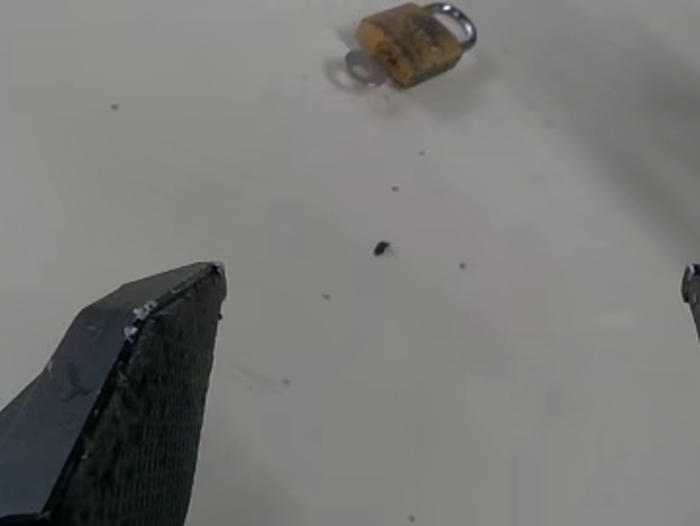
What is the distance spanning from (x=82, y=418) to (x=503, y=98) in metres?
0.164

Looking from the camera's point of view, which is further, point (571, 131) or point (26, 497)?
point (571, 131)

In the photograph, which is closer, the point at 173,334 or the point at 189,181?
the point at 173,334

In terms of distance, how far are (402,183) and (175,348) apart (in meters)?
0.100

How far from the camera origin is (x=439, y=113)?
0.192 meters

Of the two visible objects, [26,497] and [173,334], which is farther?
[173,334]

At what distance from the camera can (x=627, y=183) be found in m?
0.207

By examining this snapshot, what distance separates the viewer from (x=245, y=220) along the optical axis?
0.490 ft

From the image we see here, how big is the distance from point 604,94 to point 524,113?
0.037m

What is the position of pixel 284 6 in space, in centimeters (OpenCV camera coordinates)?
(-1.6, -6.4, 18.8)

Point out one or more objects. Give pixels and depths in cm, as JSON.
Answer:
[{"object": "key", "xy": [351, 68], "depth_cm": 18.8}]

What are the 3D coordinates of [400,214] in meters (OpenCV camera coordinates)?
(0.011, -0.011, 0.169)

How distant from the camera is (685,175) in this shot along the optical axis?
220mm

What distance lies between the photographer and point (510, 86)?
0.209 metres

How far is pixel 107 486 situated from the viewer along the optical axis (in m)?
0.067

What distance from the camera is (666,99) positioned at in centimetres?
23.8

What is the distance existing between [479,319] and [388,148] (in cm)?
4.7

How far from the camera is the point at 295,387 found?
0.426 feet
